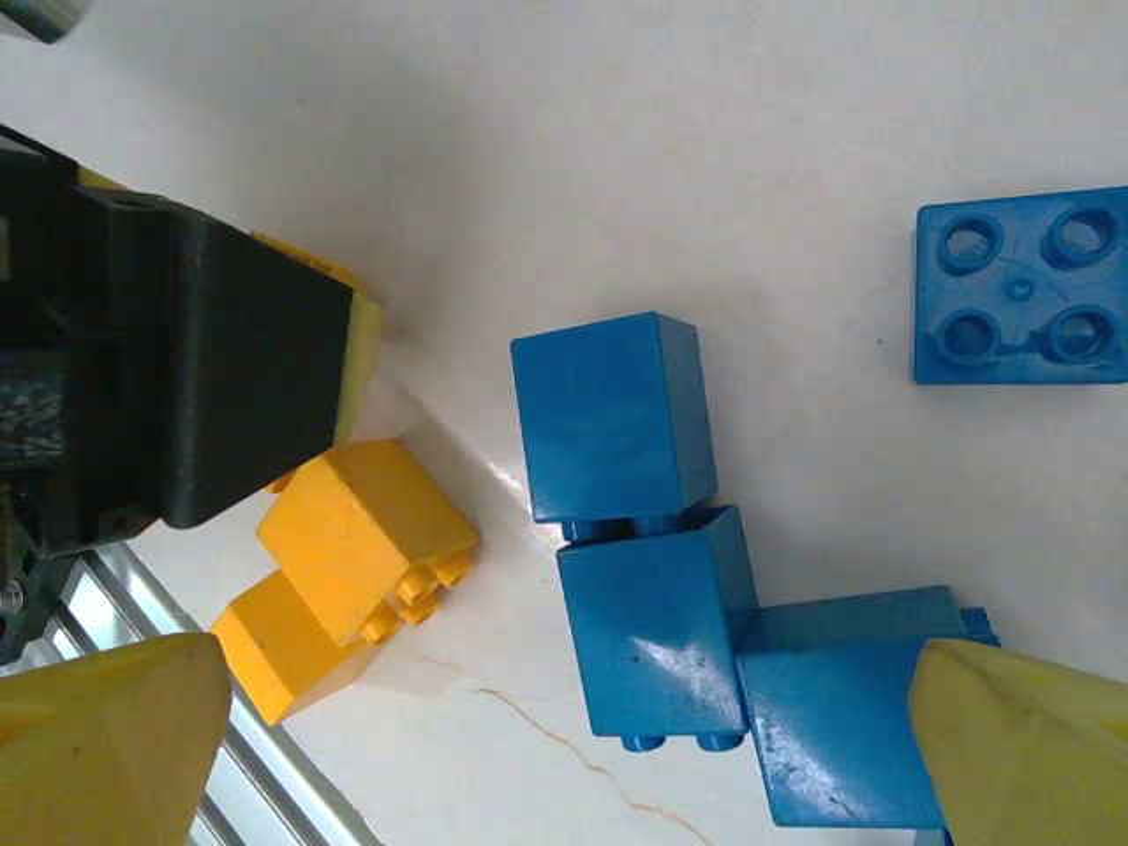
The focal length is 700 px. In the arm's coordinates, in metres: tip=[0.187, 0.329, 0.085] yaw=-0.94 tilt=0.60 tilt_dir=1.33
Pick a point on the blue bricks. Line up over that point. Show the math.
Blue bricks: at (653, 635)
Where the gripper would land: (657, 596)
Error right in the picture ≈ -0.001 m
Error up in the picture ≈ -0.008 m
Picture right, in the arm's axes = (cos(yaw), sin(yaw)) = (cos(-0.94), sin(-0.94)) = (0.590, -0.808)
Picture up, in the arm's axes = (-sin(yaw), cos(yaw)) = (0.808, 0.590)
Move = error right × picture right + error up × picture up = -0.001 × (0.590, -0.808) + (-0.008) × (0.808, 0.590) = (-0.007, -0.004) m
Goal = tip + move = (0.187, 0.329) + (-0.007, -0.004) = (0.180, 0.325) m
Length of the move = √((-0.007)² + (-0.004)²) = 0.008 m
Lined up before moving (within 0.02 m)? 0.008 < 0.02, so yes
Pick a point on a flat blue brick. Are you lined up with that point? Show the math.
Flat blue brick: at (1023, 284)
Where the gripper would land: (657, 596)
Error right in the picture ≈ 0.060 m
Error up in the picture ≈ 0.057 m
Picture right, in the arm's axes = (cos(yaw), sin(yaw)) = (cos(-0.94), sin(-0.94)) = (0.590, -0.808)
Picture up, in the arm's axes = (-sin(yaw), cos(yaw)) = (0.808, 0.590)
Move = error right × picture right + error up × picture up = 0.060 × (0.590, -0.808) + 0.057 × (0.808, 0.590) = (0.081, -0.015) m
Goal = tip + move = (0.187, 0.329) + (0.081, -0.015) = (0.268, 0.314) m
Length of the move = √(0.081² + (-0.015)²) = 0.082 m
Lined up (within 0.02 m)? 0.082 ≥ 0.02, so no
